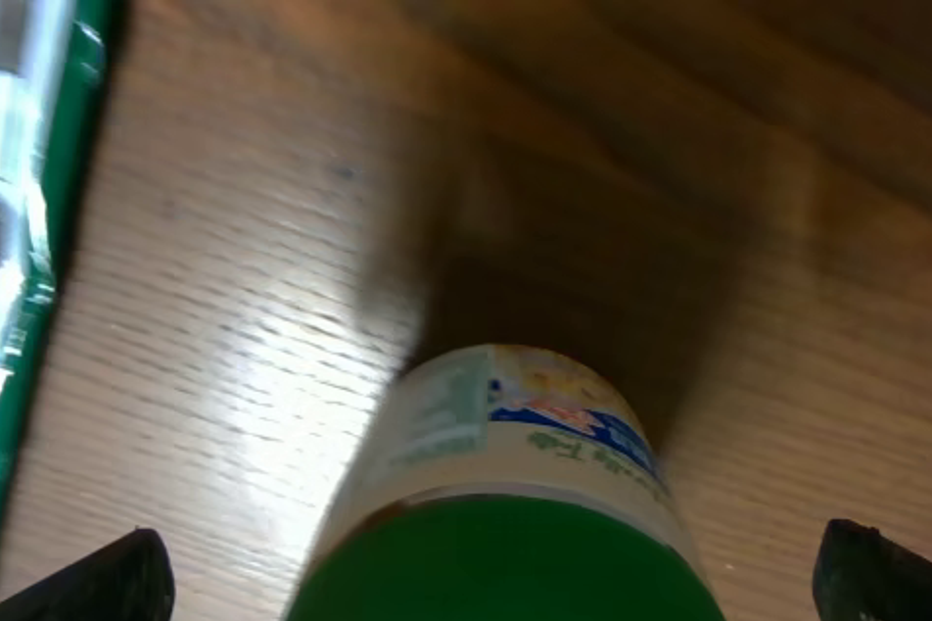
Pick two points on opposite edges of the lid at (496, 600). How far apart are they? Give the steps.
True size ≈ 5.2 cm
Edges: (296, 600), (713, 600)
Size in the image = 713 − 296 = 417 px
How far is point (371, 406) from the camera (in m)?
0.147
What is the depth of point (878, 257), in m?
0.130
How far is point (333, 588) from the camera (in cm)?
7.5
